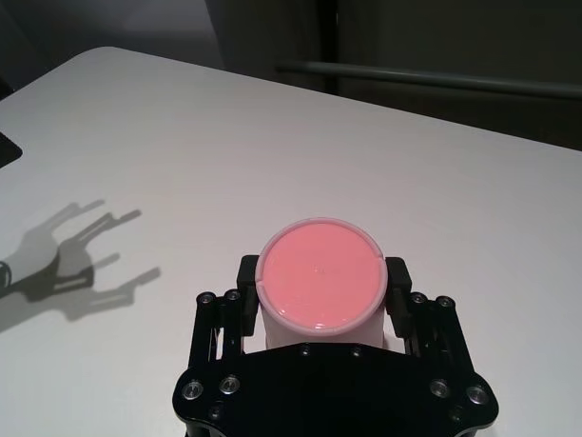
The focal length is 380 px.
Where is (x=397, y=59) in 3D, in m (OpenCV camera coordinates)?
(0.247, -0.367, 0.862)

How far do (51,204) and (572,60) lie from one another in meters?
0.908

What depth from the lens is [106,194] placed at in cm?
40.5

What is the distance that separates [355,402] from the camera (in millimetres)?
99

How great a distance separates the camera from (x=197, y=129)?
457 mm

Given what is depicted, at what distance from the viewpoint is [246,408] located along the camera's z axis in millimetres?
99

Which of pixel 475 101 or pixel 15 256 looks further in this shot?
pixel 475 101

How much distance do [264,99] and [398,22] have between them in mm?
497

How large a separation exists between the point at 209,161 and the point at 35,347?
23.3 cm

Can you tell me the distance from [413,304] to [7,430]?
29.5cm

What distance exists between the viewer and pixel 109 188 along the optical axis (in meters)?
0.411

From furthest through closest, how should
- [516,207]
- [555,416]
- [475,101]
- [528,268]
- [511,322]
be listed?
[475,101]
[516,207]
[528,268]
[511,322]
[555,416]

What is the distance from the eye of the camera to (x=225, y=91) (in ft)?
1.640

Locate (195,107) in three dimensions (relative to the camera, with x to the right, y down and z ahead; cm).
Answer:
(-12.4, -14.4, 48.8)

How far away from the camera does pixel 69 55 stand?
0.769 meters

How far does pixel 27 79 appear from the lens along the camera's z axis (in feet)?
2.562

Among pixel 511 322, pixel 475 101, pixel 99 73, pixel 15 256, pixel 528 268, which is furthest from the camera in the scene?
pixel 475 101

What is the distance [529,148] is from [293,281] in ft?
1.038

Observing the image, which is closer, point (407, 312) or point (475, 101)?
point (407, 312)

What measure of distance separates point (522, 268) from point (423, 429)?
0.237 m

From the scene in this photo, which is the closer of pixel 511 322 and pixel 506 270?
pixel 511 322

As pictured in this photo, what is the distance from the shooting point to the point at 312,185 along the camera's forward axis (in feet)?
1.209

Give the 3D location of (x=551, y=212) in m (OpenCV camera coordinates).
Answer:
(0.217, -0.005, 0.306)
